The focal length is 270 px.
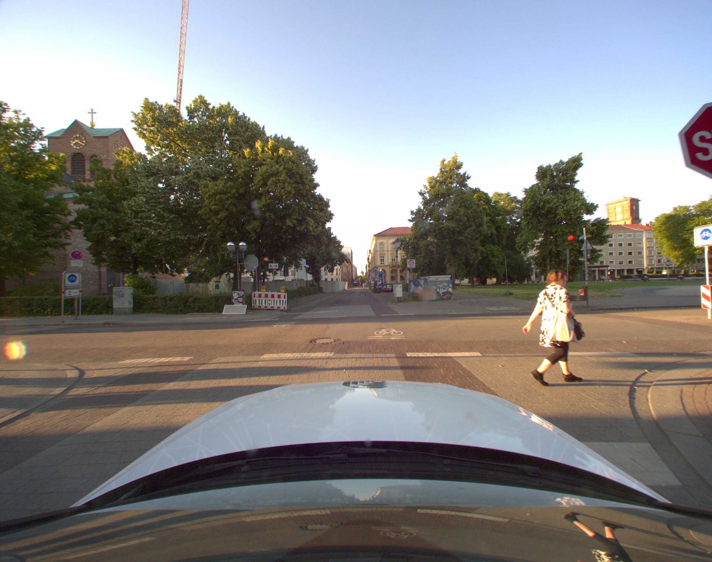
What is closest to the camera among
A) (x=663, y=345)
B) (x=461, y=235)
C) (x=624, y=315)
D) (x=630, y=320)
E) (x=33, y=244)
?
(x=663, y=345)

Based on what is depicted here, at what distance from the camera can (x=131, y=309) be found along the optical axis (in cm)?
1406

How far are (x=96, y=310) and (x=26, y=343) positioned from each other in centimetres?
781

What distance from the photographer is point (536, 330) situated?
13.5ft

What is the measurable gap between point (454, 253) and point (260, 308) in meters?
24.0

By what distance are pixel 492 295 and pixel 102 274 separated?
207 ft

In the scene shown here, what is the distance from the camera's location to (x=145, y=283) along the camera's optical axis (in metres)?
18.1

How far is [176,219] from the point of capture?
16.8 metres

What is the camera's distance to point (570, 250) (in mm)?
17218

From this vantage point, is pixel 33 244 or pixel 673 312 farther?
pixel 33 244

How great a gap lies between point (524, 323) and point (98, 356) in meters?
8.88

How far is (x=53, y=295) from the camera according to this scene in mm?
17320

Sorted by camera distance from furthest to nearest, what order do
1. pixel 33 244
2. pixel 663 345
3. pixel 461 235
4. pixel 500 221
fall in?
pixel 500 221 > pixel 461 235 > pixel 33 244 > pixel 663 345

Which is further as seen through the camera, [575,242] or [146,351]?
[575,242]

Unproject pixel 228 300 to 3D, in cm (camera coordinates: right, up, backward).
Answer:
(-722, -117, -1459)

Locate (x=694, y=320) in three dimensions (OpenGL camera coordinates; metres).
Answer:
(10.17, -1.23, -8.13)

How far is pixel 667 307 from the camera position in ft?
38.1

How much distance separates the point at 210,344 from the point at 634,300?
19596 millimetres

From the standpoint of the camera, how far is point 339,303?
2055 centimetres

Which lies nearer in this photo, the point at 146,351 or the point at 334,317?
the point at 146,351

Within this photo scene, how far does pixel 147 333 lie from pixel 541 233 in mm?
22001

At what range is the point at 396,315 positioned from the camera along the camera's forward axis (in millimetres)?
10899

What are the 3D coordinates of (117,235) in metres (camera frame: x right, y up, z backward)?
(-32.12, 5.81, -35.21)
